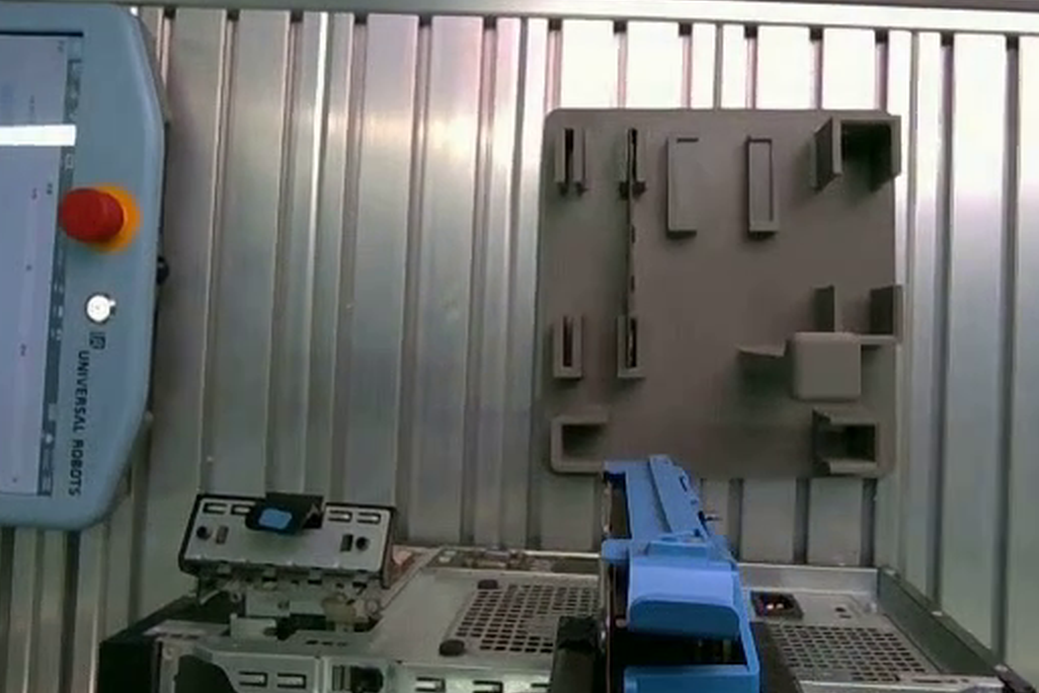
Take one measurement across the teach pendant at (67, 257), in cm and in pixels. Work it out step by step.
True size ≈ 29.5 cm
Edges: (67, 3), (67, 529)
Size in the image = 529 - 3 = 526 px
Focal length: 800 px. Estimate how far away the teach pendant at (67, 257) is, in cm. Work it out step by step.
Distance = focal length * true size / size in the image = 800 * 29.5 / 526 = 44.9 cm
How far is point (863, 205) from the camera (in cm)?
47.1
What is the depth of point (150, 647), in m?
0.31
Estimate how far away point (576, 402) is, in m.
0.47
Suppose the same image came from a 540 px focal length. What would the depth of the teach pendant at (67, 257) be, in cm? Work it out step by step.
Distance = focal length * true size / size in the image = 540 * 29.5 / 526 = 30.3 cm
